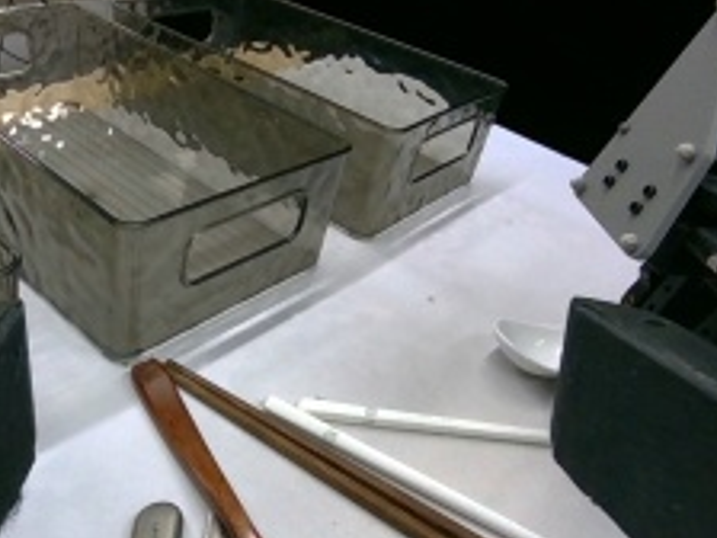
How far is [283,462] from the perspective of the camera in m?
0.288

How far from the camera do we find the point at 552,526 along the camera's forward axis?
299mm

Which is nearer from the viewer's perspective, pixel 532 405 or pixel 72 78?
pixel 532 405

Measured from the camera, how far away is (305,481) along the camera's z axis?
283mm

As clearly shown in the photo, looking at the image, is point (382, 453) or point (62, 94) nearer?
point (382, 453)

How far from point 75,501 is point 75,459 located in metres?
0.020

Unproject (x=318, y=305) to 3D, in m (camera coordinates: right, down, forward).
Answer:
(-0.023, 0.020, 0.383)

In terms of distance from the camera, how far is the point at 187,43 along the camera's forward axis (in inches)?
18.56

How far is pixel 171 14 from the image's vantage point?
55.5 centimetres

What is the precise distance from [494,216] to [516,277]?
76 mm

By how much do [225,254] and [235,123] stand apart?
11.3 centimetres

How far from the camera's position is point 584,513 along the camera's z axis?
12.21 inches

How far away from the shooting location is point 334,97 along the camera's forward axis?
0.599 m

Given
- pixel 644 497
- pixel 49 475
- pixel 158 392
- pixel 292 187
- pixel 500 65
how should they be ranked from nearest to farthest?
pixel 644 497, pixel 49 475, pixel 158 392, pixel 292 187, pixel 500 65

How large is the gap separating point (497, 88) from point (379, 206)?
14.3cm

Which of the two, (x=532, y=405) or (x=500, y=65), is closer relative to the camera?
(x=532, y=405)

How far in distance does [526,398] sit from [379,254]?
12.9 centimetres

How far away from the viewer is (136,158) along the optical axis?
0.462 m

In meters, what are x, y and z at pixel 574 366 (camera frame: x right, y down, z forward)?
(0.028, 0.013, 0.099)

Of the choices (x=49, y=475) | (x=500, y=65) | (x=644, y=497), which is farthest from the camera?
(x=500, y=65)

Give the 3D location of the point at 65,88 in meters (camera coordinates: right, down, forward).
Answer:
(-0.220, -0.137, 0.497)

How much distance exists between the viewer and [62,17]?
1.534 feet

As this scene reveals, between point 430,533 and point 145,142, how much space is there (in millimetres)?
332
